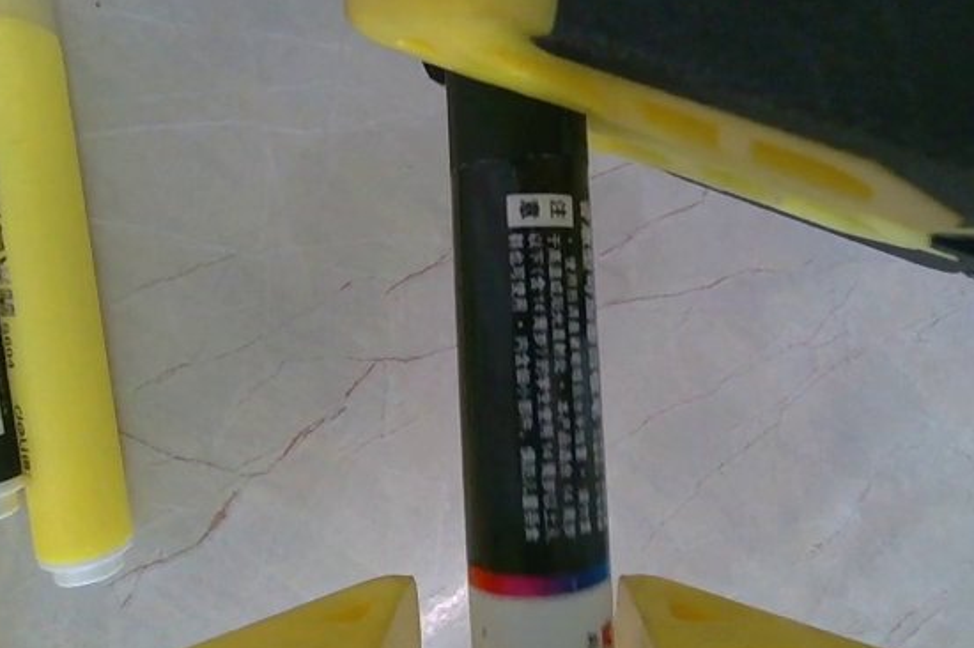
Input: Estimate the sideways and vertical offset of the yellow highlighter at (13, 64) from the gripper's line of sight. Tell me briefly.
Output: Roughly 8.4 centimetres left and 6.5 centimetres up.
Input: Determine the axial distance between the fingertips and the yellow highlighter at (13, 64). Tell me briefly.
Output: 5.6 centimetres.
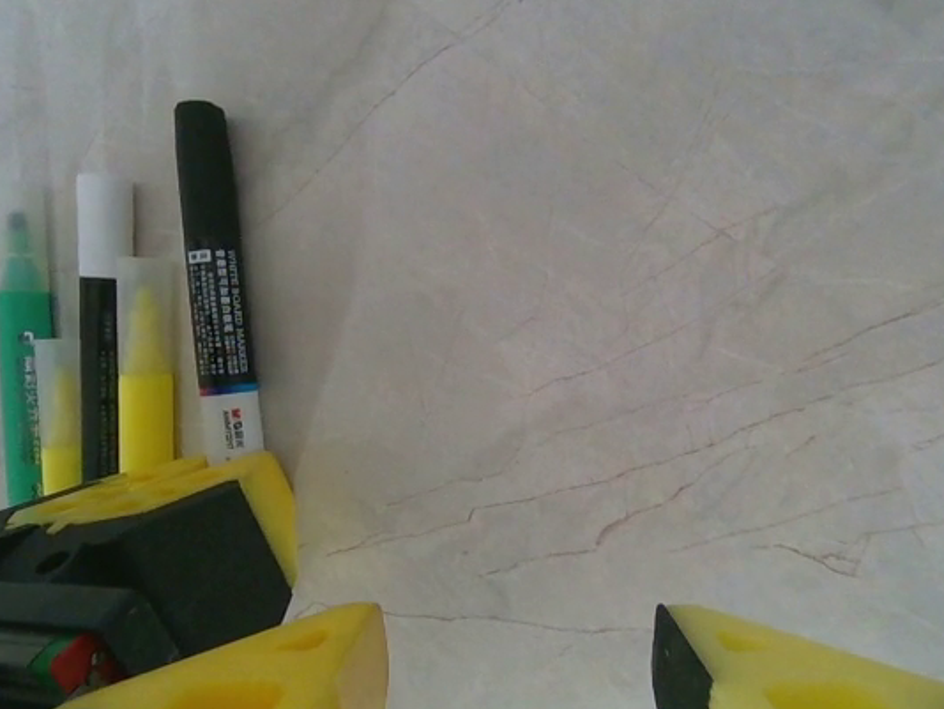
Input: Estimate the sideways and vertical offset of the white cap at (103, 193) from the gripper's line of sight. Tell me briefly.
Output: Roughly 12.7 centimetres left and 3.0 centimetres up.
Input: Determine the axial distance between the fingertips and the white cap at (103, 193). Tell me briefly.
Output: 14.6 centimetres.
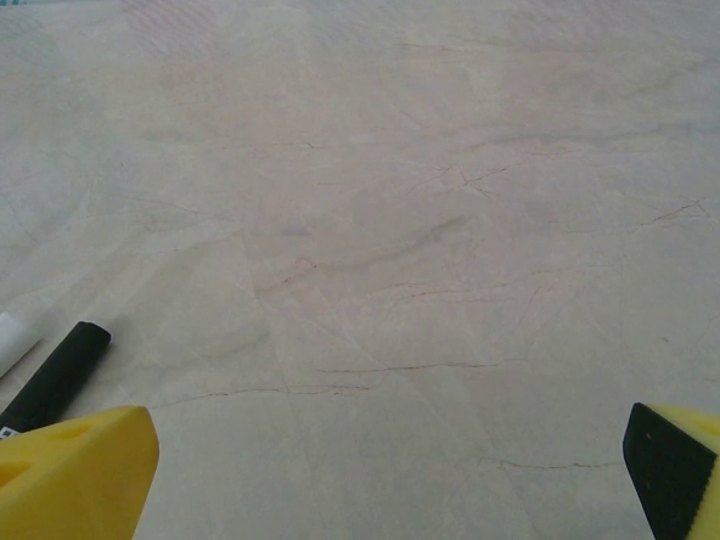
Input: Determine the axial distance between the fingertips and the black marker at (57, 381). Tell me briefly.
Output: 6.3 centimetres.
